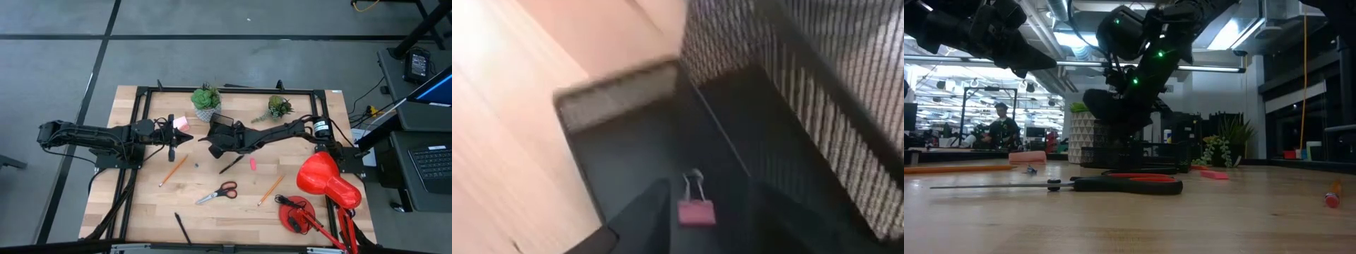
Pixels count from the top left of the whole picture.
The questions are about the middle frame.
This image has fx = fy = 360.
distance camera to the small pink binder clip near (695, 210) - 16 cm
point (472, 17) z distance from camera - 19 cm
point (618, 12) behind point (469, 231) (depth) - 6 cm
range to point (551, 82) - 18 cm
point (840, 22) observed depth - 17 cm
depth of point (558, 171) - 16 cm
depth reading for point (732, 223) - 16 cm
